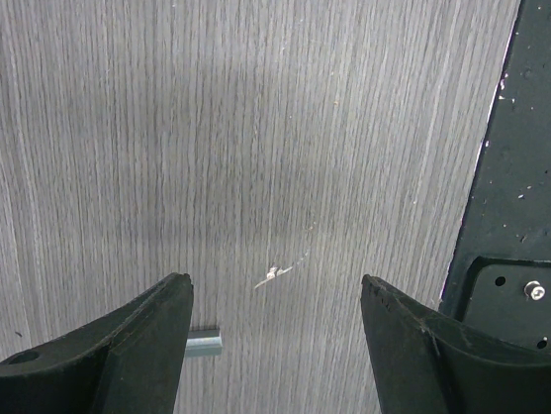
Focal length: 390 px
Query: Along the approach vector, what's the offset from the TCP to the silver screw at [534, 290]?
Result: roughly 3.8 cm
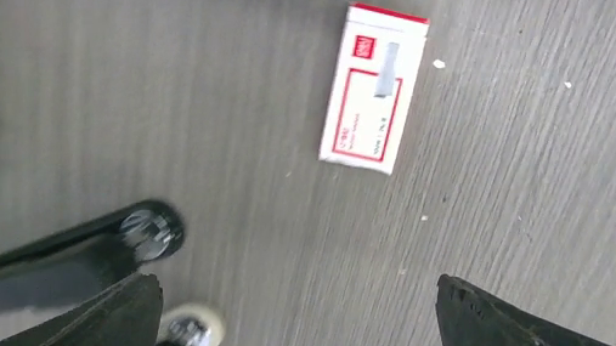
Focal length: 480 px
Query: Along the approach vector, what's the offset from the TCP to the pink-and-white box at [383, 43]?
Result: roughly 12.9 cm
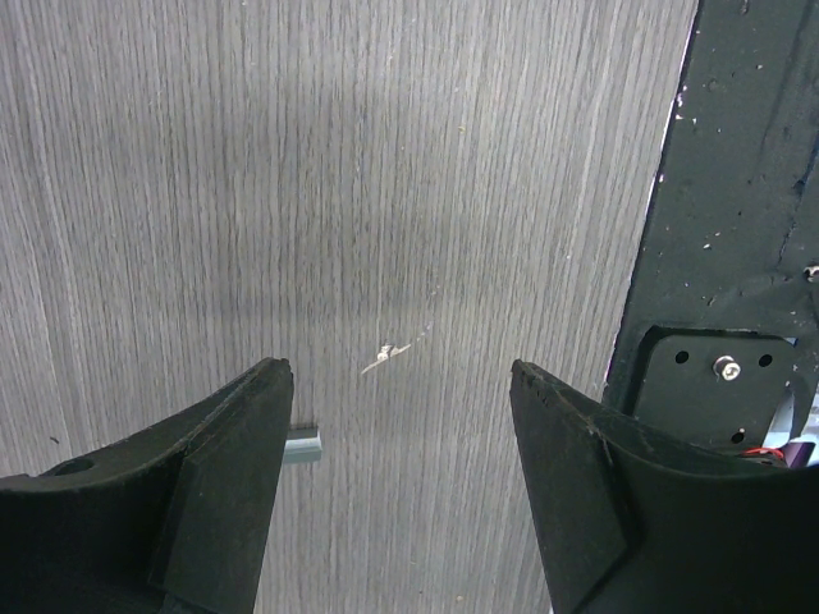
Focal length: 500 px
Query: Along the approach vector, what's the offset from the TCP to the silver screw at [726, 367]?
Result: roughly 4.1 cm
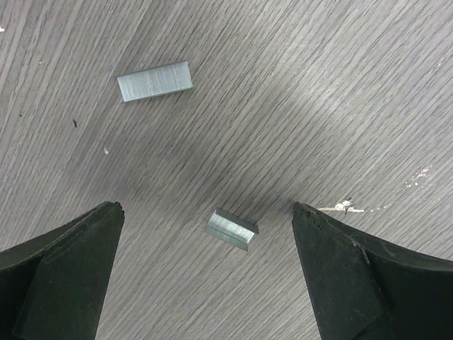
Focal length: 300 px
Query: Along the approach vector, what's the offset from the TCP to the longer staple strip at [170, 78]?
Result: roughly 3.8 cm
